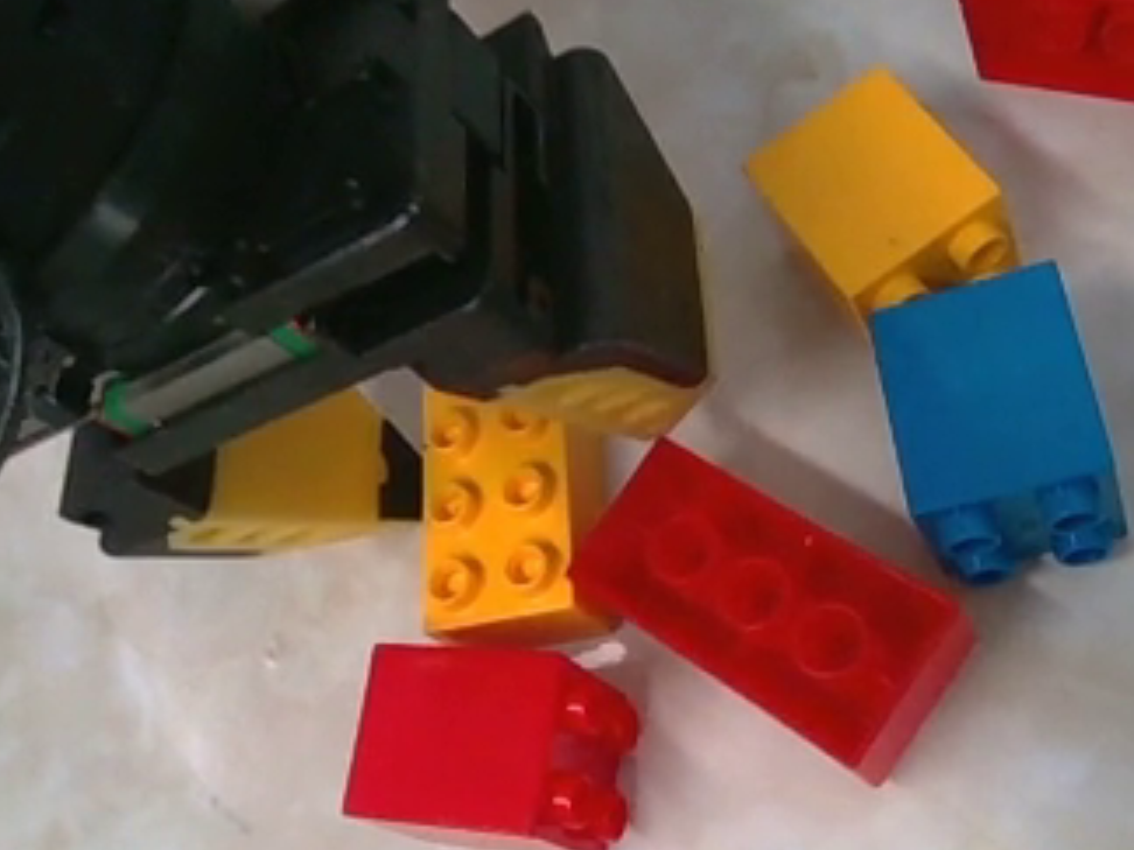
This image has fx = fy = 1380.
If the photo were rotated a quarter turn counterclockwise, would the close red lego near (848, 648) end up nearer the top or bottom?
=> Top.
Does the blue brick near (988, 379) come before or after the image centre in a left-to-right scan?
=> After.
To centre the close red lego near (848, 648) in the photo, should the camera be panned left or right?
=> Right.
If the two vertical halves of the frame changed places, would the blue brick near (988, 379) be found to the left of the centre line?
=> Yes.
